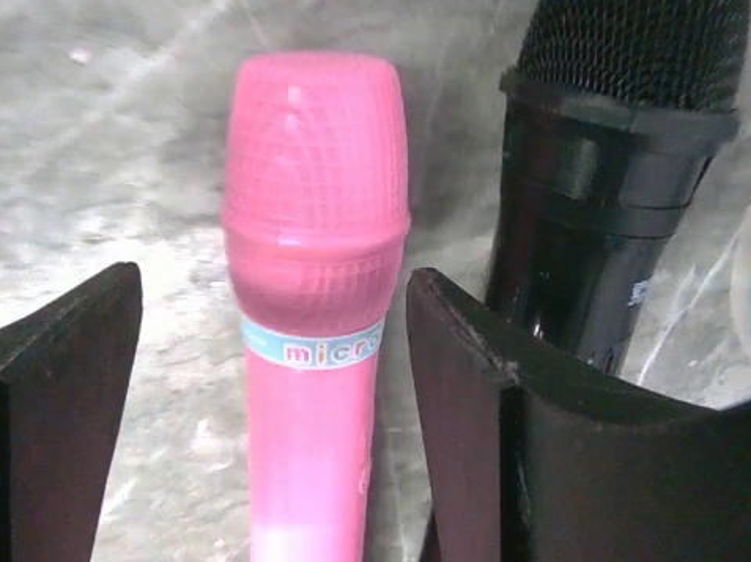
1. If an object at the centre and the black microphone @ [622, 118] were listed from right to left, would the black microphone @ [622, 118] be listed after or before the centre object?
Before.
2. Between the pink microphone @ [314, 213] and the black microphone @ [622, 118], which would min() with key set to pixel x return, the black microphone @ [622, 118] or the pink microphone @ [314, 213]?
The pink microphone.
